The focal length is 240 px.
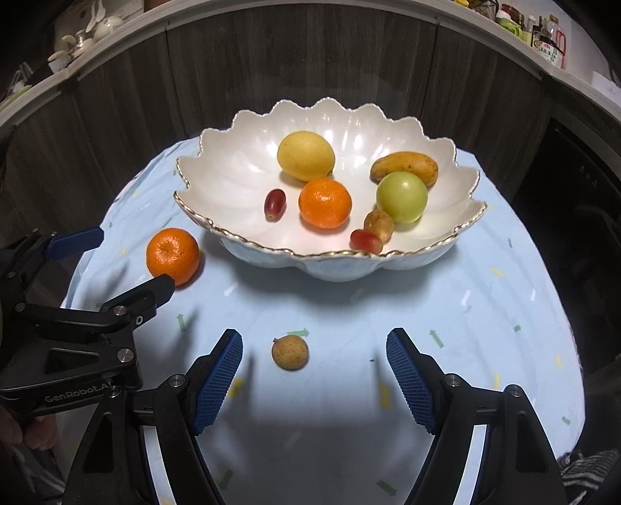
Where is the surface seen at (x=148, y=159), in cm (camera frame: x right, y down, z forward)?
(-48.9, -31.8, 52.8)

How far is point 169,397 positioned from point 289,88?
566mm

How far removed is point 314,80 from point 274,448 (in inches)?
23.32

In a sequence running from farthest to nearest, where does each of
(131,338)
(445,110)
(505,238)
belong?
1. (445,110)
2. (505,238)
3. (131,338)

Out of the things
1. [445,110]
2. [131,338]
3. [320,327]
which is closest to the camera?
[131,338]

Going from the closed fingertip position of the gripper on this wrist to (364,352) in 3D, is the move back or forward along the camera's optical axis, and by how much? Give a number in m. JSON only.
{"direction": "forward", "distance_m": 0.023}

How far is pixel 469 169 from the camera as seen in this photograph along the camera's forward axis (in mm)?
186

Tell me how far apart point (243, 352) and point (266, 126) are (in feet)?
0.876

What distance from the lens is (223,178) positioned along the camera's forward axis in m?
0.227

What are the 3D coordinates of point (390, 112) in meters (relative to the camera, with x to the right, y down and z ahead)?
(0.180, -0.365, 0.459)

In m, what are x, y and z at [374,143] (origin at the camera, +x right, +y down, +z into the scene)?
(0.080, -0.164, 0.277)

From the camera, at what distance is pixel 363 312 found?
0.561ft

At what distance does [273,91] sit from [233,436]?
58.7cm

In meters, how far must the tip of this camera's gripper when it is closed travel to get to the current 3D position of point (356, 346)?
0.042

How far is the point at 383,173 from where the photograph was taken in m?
0.239

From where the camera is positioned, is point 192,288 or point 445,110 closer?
point 192,288

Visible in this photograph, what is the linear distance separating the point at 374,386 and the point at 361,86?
0.554 m

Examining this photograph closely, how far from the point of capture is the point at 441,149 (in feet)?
0.727

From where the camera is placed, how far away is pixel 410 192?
0.185 m

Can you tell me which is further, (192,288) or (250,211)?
(250,211)

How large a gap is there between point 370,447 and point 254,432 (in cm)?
7.1

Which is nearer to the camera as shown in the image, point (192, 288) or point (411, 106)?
point (192, 288)

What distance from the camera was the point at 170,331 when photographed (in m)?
0.155

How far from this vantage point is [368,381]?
0.140 m

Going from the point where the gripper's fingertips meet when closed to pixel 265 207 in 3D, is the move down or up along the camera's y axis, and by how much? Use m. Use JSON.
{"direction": "up", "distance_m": 0.092}

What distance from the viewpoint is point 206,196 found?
0.188 m

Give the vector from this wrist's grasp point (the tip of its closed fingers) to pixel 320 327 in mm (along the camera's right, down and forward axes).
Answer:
(4, 5, 35)
